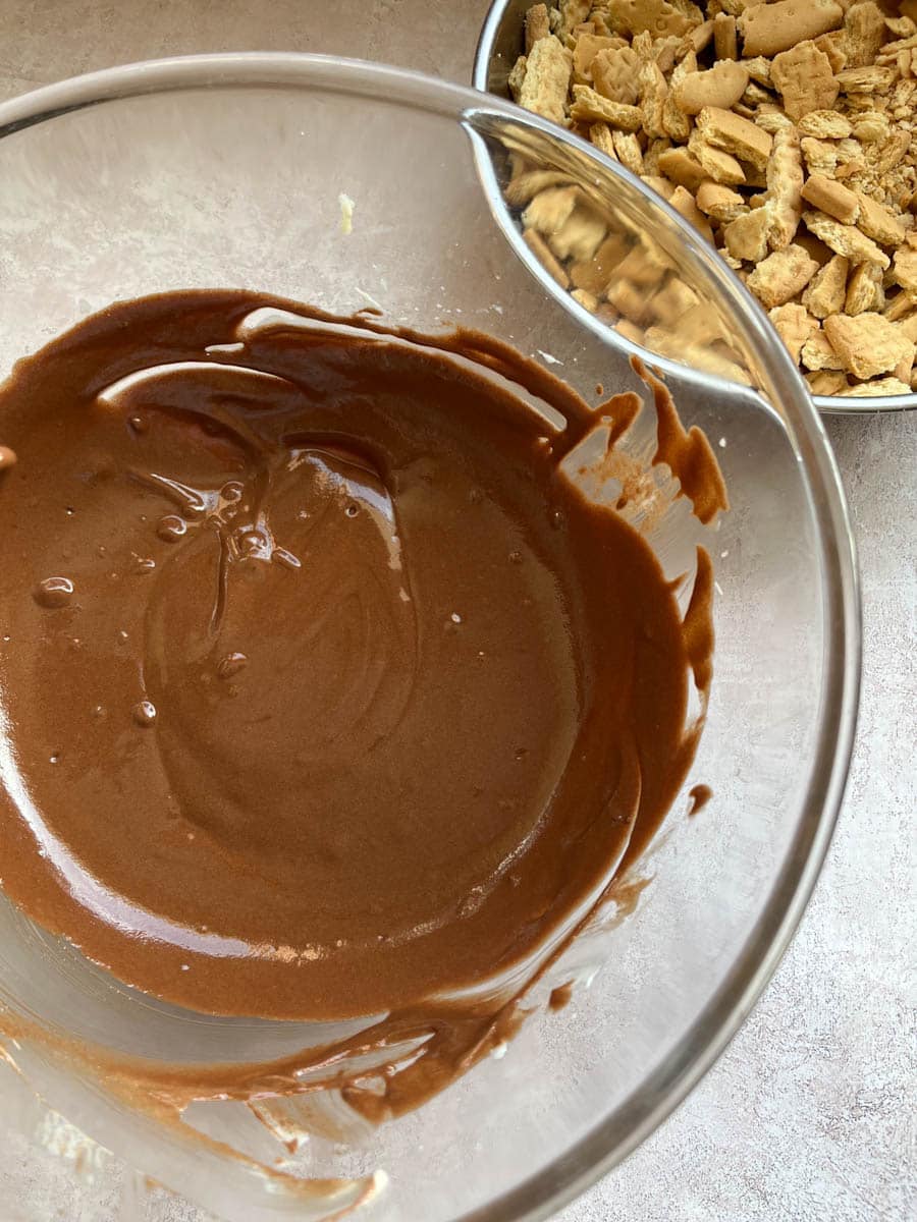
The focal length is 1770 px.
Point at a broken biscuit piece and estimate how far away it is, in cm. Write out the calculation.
Location: (546, 79)
Edges: (544, 117), (551, 35)
Apparent size = sqrt((551 - 544)^2 + (117 - 35)^2) = 82 px
Real size ≈ 2.5 cm
Distance = focal length * real size / apparent size = 1770 * 2.5 / 82 = 54.0 cm
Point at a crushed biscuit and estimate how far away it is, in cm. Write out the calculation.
Location: (784, 188)
Edges: (781, 250), (788, 127)
Apparent size = sqrt((788 - 781)^2 + (250 - 127)^2) = 123 px
Real size ≈ 3.6 cm
Distance = focal length * real size / apparent size = 1770 * 3.6 / 123 = 51.8 cm
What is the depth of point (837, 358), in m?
0.506
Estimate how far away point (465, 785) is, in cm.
48.7
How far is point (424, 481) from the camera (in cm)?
49.7
